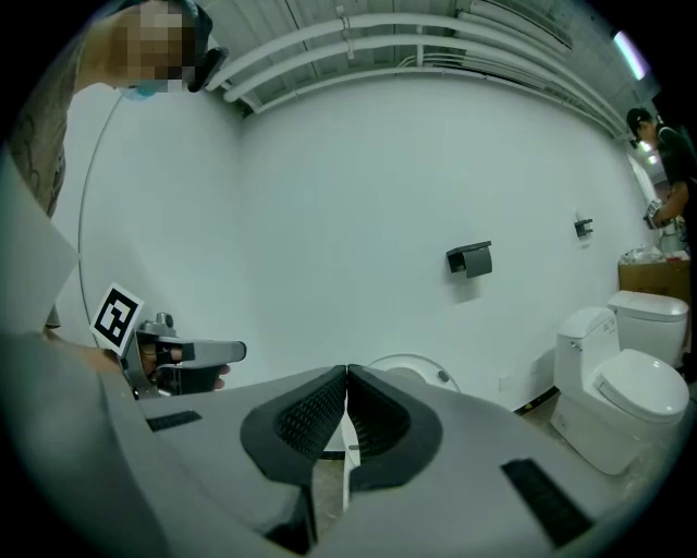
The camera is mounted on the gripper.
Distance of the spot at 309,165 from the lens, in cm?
81.5 centimeters
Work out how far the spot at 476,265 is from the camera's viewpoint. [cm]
56.6 centimeters
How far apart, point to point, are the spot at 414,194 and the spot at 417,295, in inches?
19.1 inches
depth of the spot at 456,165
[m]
0.682 meters
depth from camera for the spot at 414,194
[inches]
28.2 inches
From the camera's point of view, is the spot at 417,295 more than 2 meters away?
no
